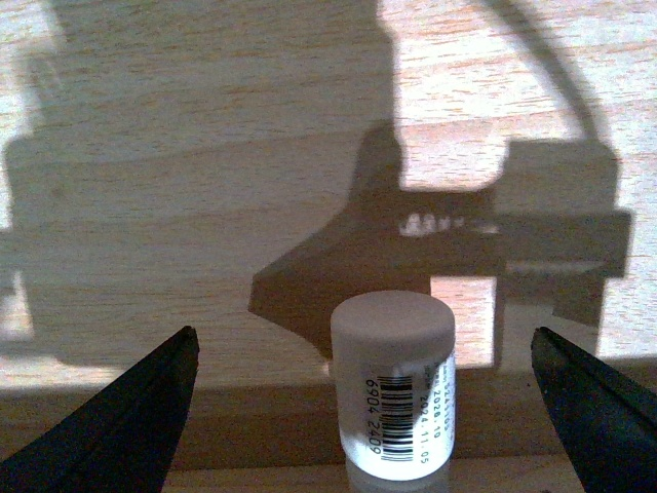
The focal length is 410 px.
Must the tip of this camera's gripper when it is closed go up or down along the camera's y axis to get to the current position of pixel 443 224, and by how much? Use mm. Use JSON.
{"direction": "up", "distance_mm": 30}

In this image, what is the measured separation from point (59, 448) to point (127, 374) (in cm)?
1.9

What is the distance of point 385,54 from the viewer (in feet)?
0.319

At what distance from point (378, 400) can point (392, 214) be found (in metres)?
0.046

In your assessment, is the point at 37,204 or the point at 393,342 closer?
the point at 393,342

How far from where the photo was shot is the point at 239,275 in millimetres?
113

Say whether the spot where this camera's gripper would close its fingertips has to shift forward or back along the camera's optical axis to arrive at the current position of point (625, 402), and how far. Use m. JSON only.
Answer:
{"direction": "back", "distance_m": 0.025}

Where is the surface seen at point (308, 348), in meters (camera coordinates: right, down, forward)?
(-0.006, 0.028, 0.118)

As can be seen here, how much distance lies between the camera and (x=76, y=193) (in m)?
0.110

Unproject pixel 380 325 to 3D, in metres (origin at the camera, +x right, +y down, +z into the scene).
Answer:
(0.011, 0.016, 0.088)

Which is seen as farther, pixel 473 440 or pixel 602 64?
pixel 473 440

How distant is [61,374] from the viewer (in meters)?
0.124

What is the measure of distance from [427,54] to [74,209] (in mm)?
101

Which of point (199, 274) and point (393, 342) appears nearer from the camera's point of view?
point (393, 342)

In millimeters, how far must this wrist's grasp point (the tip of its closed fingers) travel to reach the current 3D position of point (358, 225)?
30

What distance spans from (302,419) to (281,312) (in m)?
0.035

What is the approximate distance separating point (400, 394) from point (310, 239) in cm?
4.5

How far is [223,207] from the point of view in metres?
0.108

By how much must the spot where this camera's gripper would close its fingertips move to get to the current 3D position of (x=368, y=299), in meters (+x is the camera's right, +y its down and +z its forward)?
(0.002, -0.011, 0.000)

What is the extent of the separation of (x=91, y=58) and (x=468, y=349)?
0.412 ft

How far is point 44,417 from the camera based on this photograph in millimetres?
128

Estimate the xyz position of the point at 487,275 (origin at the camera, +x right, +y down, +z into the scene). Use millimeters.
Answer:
(43, 7, 110)

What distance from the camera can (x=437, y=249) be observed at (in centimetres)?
10.9

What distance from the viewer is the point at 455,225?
10.7cm

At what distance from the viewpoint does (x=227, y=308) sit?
0.380ft
